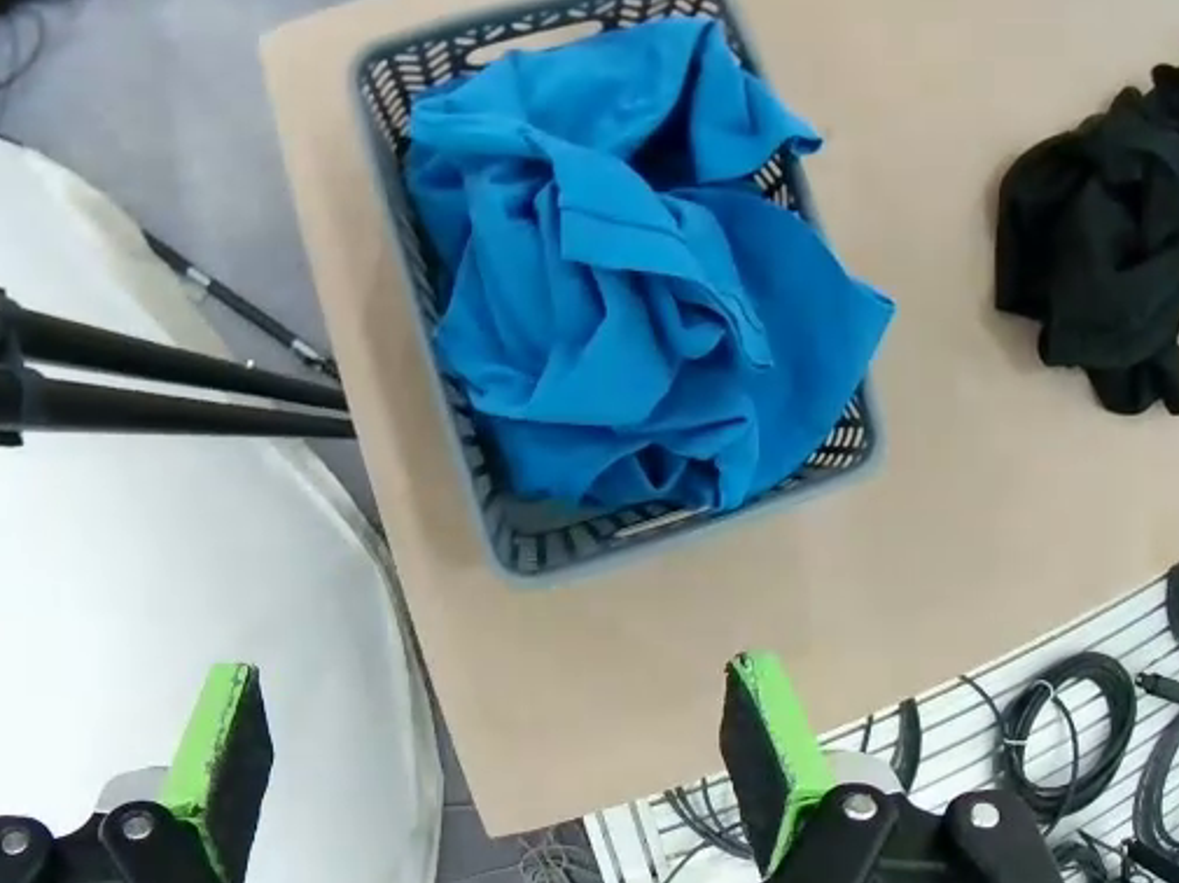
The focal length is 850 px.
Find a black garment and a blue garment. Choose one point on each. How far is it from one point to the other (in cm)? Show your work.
Black garment: at (1112, 234), depth ≈ 48.2 cm
Blue garment: at (640, 272), depth ≈ 37.6 cm
Gap in the image plane ≈ 35.4 cm
Depth gap = 48.2 - 37.6 = 10.6 cm
Distance = sqrt(gap in the image plane^2 + depth gap^2) = sqrt(35.4^2 + 10.6^2) = 37.0 cm
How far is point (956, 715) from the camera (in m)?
0.708
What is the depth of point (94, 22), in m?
1.414
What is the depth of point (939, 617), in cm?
56.4
